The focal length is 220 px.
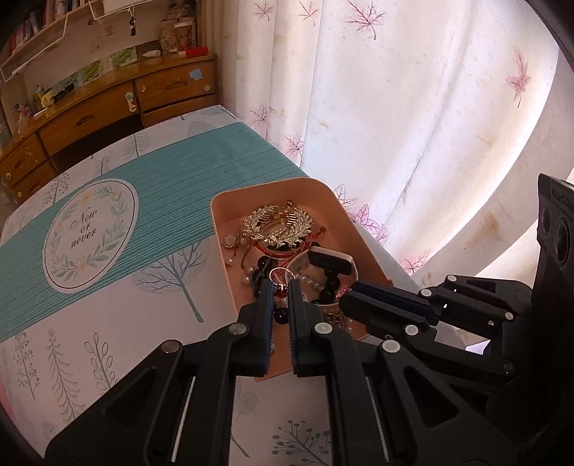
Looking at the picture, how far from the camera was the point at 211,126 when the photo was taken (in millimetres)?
393

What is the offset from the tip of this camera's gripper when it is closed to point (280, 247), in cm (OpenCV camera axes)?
(-0.1, -1.3, 7.8)

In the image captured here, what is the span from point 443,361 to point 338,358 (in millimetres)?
53

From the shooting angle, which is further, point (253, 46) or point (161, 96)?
point (161, 96)

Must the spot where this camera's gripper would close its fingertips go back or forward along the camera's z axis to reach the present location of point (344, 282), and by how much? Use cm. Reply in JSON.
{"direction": "forward", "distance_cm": 7.4}

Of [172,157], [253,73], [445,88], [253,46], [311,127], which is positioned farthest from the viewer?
[253,73]

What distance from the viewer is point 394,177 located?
340mm

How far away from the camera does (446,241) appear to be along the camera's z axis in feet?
0.853

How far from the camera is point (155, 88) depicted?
64.3 centimetres

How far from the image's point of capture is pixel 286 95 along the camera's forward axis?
0.452m

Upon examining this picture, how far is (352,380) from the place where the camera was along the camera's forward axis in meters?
0.051

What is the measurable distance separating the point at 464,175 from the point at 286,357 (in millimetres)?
274

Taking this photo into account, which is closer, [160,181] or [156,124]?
[160,181]

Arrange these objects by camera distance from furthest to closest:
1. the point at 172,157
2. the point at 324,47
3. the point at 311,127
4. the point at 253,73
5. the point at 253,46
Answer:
the point at 253,73 > the point at 253,46 > the point at 311,127 > the point at 172,157 > the point at 324,47

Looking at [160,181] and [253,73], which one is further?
[253,73]

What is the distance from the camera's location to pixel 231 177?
30.4 cm

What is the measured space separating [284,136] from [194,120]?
9.33 inches

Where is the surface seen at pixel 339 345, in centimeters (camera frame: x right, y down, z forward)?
(2.1, 4.3, 6.7)

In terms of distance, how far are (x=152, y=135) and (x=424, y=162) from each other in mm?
485

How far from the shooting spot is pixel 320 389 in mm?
152

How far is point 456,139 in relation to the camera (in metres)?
0.176

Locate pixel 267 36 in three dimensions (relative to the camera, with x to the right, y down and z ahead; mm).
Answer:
(-37, -506, 427)

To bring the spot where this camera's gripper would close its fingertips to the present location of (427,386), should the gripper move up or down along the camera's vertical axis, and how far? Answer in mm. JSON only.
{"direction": "down", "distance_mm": 18}

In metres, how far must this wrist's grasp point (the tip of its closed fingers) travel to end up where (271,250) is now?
0.081

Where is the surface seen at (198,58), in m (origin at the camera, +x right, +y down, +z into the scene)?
(-0.326, -0.658, 0.639)

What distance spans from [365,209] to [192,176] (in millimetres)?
350

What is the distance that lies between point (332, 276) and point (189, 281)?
0.471 feet
